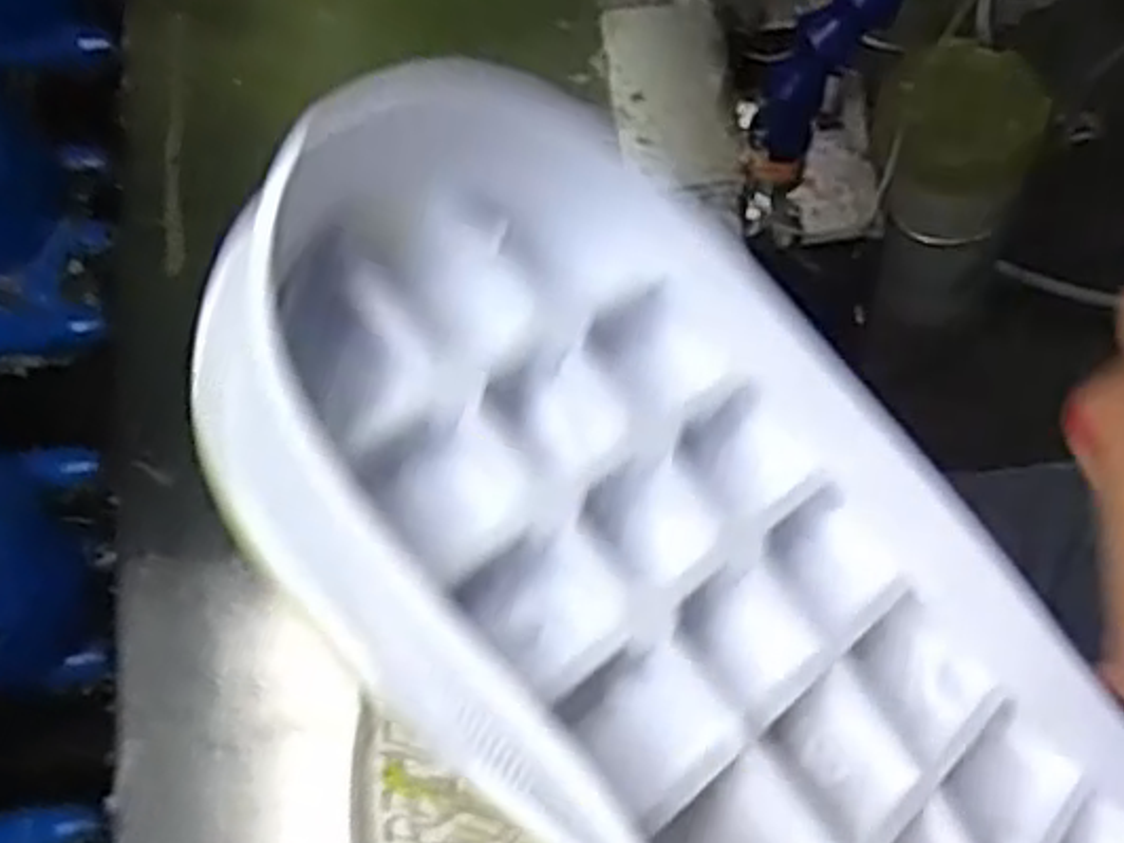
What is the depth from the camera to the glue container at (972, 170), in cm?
58.0
